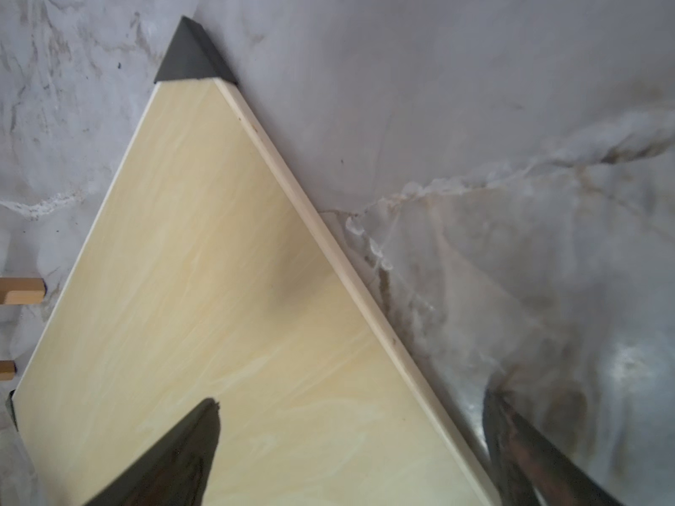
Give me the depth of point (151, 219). 165 mm from the camera.
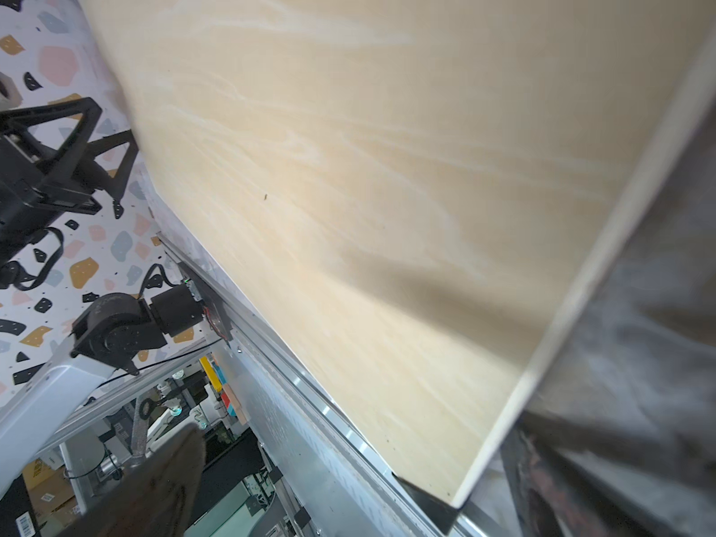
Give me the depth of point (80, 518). 60 mm from the camera.
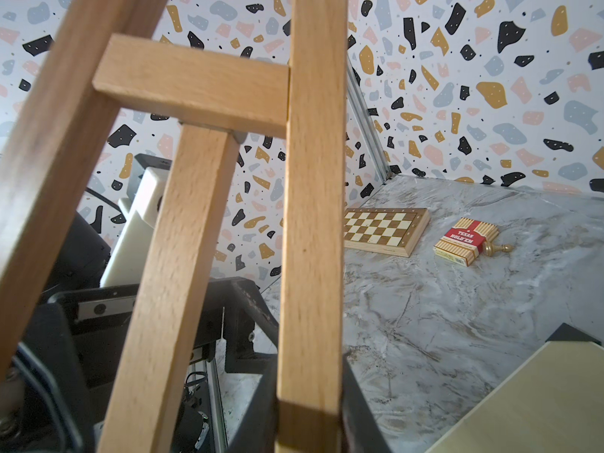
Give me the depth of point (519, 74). 426 mm from the camera.
